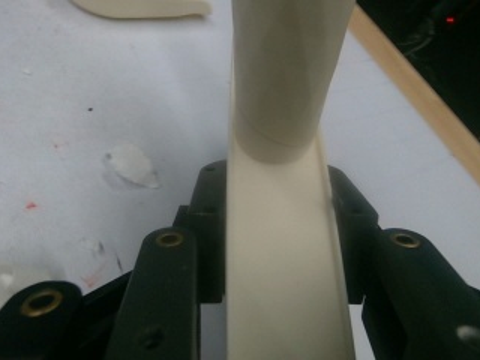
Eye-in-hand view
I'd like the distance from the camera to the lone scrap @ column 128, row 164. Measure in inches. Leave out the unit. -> 6.8
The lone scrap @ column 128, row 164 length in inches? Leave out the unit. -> 1.1
